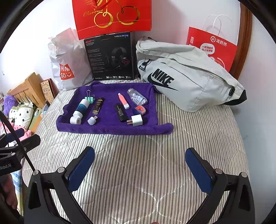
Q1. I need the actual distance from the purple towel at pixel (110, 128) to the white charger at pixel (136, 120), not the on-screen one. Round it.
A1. 0.07 meters

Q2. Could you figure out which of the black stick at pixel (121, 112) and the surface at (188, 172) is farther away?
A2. the black stick at pixel (121, 112)

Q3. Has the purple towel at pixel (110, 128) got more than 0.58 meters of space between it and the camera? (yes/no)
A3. no

